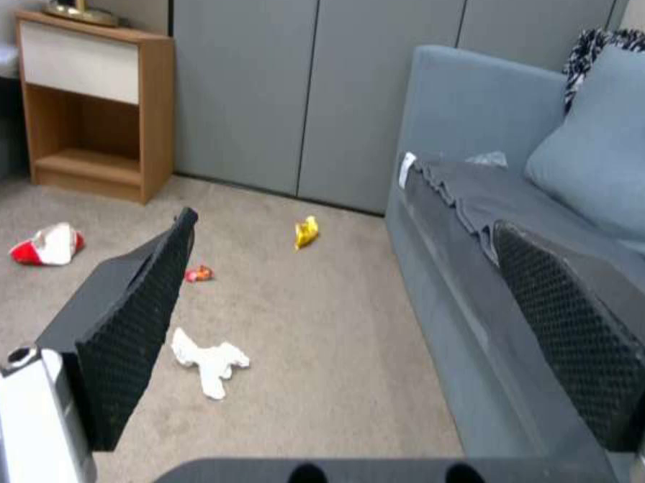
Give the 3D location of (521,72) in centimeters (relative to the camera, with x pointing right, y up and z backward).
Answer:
(71.1, 45.5, -124.4)

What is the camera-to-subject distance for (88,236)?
3.409 ft

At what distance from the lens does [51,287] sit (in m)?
0.84

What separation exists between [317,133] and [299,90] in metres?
0.15

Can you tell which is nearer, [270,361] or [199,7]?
[270,361]

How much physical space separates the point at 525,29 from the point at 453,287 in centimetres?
109.0

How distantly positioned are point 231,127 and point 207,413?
1.06 m

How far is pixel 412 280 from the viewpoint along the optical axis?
1087mm

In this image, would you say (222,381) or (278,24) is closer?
(222,381)

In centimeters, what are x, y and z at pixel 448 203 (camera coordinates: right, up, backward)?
(28.7, 6.5, -79.7)

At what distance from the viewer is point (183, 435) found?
599 millimetres

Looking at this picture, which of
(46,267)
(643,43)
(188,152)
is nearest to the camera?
(46,267)

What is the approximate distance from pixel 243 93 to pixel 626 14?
60.59 inches

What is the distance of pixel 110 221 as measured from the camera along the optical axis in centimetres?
113.3

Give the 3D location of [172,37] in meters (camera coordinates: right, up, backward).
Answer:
(-0.606, 0.620, -1.394)

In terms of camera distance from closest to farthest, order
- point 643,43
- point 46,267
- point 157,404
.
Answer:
1. point 157,404
2. point 46,267
3. point 643,43

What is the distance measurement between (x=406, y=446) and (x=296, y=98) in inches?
44.22

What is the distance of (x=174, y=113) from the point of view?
4.851 ft

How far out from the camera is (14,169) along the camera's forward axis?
1238 mm

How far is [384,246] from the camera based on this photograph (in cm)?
136.5

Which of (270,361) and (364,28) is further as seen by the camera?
(364,28)

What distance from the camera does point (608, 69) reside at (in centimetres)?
105.4

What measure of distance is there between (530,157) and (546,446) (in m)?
0.93
